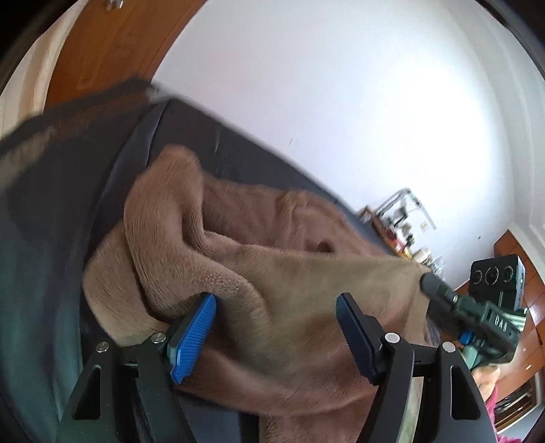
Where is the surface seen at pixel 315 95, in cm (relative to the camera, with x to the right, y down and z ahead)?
(28.6, -99.1, 120.5)

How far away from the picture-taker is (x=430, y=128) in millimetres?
1234

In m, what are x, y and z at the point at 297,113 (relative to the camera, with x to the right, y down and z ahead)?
(0.162, -0.883, 1.298)

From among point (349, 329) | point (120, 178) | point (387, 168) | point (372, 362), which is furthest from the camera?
point (387, 168)

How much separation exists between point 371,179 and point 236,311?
5.960 ft

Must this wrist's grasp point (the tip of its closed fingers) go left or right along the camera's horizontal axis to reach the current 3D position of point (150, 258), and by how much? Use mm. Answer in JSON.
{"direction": "left", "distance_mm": 66}

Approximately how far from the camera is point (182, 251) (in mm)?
103

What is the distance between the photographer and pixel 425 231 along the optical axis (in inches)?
77.84

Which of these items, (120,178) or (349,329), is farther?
(120,178)

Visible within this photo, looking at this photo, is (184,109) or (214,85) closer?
(184,109)

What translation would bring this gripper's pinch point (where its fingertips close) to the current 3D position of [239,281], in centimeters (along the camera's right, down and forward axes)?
(-1.9, -1.1, -1.9)

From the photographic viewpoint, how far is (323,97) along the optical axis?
1.21 metres

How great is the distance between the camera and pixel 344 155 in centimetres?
149.5

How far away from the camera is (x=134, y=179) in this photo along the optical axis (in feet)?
0.50

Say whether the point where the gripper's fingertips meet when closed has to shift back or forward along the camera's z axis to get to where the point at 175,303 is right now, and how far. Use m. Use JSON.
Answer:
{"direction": "back", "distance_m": 0.033}

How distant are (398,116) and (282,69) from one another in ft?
3.11

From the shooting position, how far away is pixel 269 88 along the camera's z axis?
1.18 meters

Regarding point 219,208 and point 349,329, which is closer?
point 349,329

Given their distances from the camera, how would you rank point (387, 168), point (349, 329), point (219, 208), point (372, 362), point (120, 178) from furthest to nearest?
point (387, 168)
point (219, 208)
point (120, 178)
point (349, 329)
point (372, 362)

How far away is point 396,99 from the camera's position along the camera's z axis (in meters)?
1.14

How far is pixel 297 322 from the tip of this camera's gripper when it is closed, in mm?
25

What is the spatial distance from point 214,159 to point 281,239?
0.15m

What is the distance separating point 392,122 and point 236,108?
3.934ft

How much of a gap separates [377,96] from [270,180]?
145.8 cm

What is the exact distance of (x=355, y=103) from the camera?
1.22 meters

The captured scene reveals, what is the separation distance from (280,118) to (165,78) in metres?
0.96

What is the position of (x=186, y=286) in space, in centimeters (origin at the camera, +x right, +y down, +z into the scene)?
(-4.6, 2.6, 10.0)
